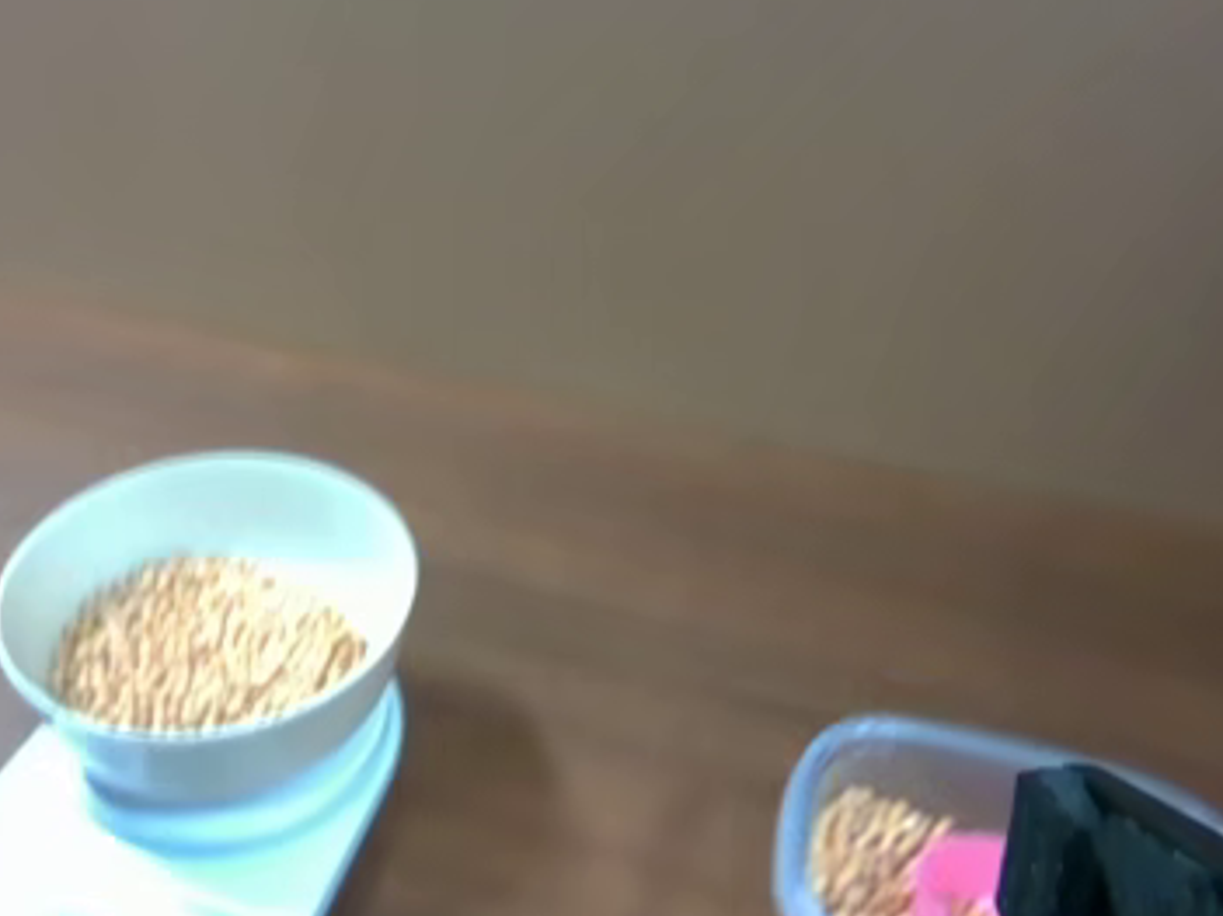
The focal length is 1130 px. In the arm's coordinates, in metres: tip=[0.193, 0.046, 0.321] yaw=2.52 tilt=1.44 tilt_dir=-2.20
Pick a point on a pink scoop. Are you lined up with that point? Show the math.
Pink scoop: at (959, 872)
Going straight down, the gripper lands: below the image
Offset right in the image ≈ 0.180 m
Offset up in the image ≈ 0.197 m
Image right, in the arm's axes = (cos(yaw), sin(yaw)) = (cos(2.52), sin(2.52)) = (-0.813, 0.582)
Image up, in the arm's axes = (-sin(yaw), cos(yaw)) = (-0.582, -0.813)
Move = offset right × image right + offset up × image up = 0.180 × (-0.813, 0.582) + 0.197 × (-0.582, -0.813) = (-0.261, -0.055) m
Goal = tip + move = (0.193, 0.046) + (-0.261, -0.055) = (-0.068, -0.009) m
Length of the move = √((-0.261)² + (-0.055)²) = 0.267 m
Lined up (within 0.02 m)? 0.267 ≥ 0.02, so no
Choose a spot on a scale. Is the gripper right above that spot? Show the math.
Scale: at (130, 914)
Going straight down, the gripper lands: below the image
Offset right in the image ≈ -0.126 m
Offset up in the image ≈ 0.191 m
Image right, in the arm's axes = (cos(yaw), sin(yaw)) = (cos(2.52), sin(2.52)) = (-0.813, 0.582)
Image up, in the arm's axes = (-sin(yaw), cos(yaw)) = (-0.582, -0.813)
Move = offset right × image right + offset up × image up = -0.126 × (-0.813, 0.582) + 0.191 × (-0.582, -0.813) = (-0.009, -0.229) m
Goal = tip + move = (0.193, 0.046) + (-0.009, -0.229) = (0.184, -0.183) m
Length of the move = √((-0.009)² + (-0.229)²) = 0.229 m
Lined up (within 0.02 m)? 0.229 ≥ 0.02, so no
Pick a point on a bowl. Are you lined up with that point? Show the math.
Bowl: at (263, 506)
Going straight down, the gripper lands: below the image
Offset right in the image ≈ -0.101 m
Offset up in the image ≈ 0.358 m
Image right, in the arm's axes = (cos(yaw), sin(yaw)) = (cos(2.52), sin(2.52)) = (-0.813, 0.582)
Image up, in the arm's axes = (-sin(yaw), cos(yaw)) = (-0.582, -0.813)
Move = offset right × image right + offset up × image up = -0.101 × (-0.813, 0.582) + 0.358 × (-0.582, -0.813) = (-0.126, -0.350) m
Goal = tip + move = (0.193, 0.046) + (-0.126, -0.350) = (0.067, -0.304) m
Length of the move = √((-0.126)² + (-0.350)²) = 0.372 m
Lined up (within 0.02 m)? 0.372 ≥ 0.02, so no
